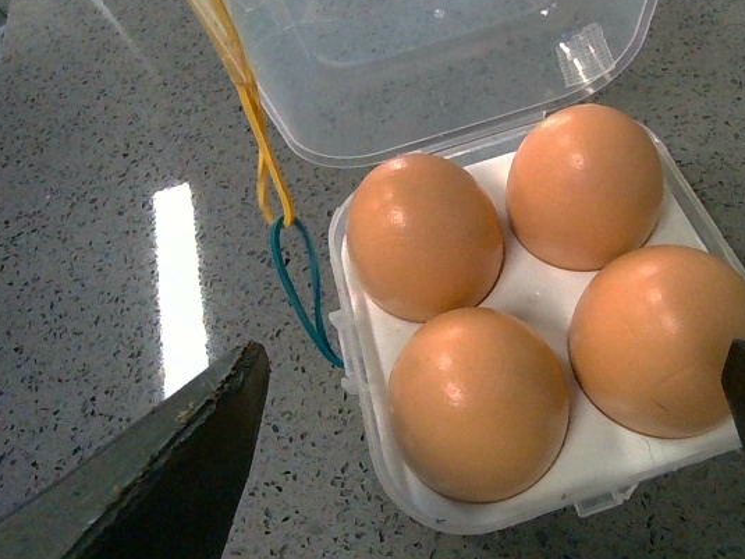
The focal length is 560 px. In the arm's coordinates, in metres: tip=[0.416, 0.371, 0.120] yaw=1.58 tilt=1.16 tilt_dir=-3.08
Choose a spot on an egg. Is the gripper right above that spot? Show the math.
Egg: at (476, 385)
Going straight down, the gripper lands at: (486, 384)
Gap right in the image ~ -0.002 m
Gap up in the image ~ 0.000 m
Image right, in the arm's axes = (cos(yaw), sin(yaw)) = (cos(1.58), sin(1.58)) = (-0.009, 1.000)
Image up, in the arm's axes = (-sin(yaw), cos(yaw)) = (-1.000, -0.009)
Move = gap right * image right + gap up * image up = -0.002 * (-0.009, 1.000) + 0.000 * (-1.000, -0.009) = (0.000, -0.002) m
Goal = tip + move = (0.416, 0.371) + (0.000, -0.002) = (0.416, 0.369) m
Length of the move = sqrt(0.000**2 + (-0.002)**2) = 0.002 m
Lined up (within 0.02 m)? 0.002 < 0.02, so yes
